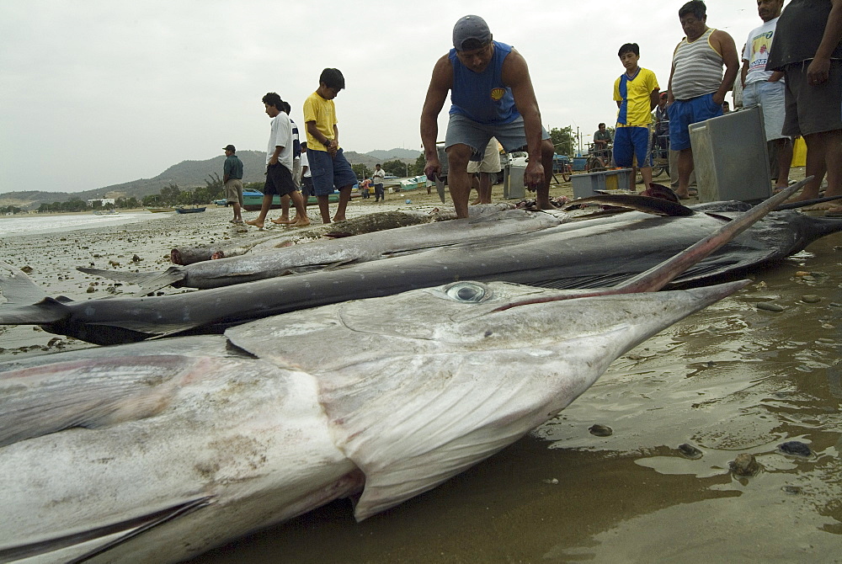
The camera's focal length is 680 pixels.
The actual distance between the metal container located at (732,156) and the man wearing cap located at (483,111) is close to 1.8 m.
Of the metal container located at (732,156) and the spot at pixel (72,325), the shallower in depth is the spot at pixel (72,325).
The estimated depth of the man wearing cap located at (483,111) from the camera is 4.6 m.
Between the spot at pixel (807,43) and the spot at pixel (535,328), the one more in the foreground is the spot at pixel (535,328).
